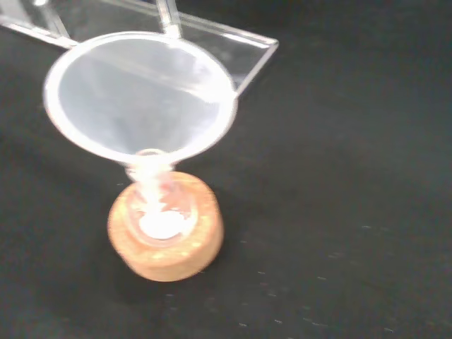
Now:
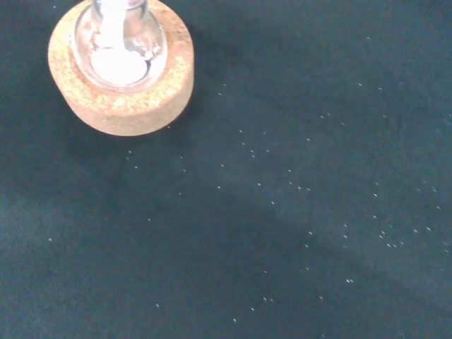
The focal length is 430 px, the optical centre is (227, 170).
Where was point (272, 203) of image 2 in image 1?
[289, 338]
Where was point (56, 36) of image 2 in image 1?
[114, 209]
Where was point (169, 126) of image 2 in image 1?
[203, 271]
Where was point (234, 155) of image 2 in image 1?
[255, 293]
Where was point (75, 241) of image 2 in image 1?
out of view
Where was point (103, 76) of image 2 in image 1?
[147, 236]
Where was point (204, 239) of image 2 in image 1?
out of view
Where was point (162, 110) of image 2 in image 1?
[192, 259]
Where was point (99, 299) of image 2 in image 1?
out of view
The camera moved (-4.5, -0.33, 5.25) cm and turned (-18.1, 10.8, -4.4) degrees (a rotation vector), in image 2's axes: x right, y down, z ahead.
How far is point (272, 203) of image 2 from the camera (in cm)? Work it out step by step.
Same point in image 1: (289, 338)
Lens distortion: small
With the camera's turn undone = (289, 338) rotated by (18.1, -10.8, 4.4) degrees = (198, 194)
Parallax in x = 198 − 272 = -74 px
Pixels from centre = 198 − 227 = -29 px
Depth = (focal length × move right − pixels from centre × move ahead) / parallax = (430 × (-4.5) − (-29) × 5.25) / (-74) = (-1935 − (-152.25)) / (-74) = -1782.75 / (-74) = 24.1 cm
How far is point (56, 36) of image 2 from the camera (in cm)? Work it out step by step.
Same point in image 1: (114, 209)
Lens distortion: small
With the camera's turn undone = (114, 209) rotated by (18.1, -10.8, 4.4) degrees = (19, 56)
Parallax in x = 19 − 56 = -37 px
Pixels from centre = 19 − 227 = -208 px
Depth = (focal length × move right − pixels from centre × move ahead) / parallax = (430 × (-4.5) − (-208) × 5.25) / (-37) = (-1935 − (-1092)) / (-37) = -843 / (-37) = 22.8 cm
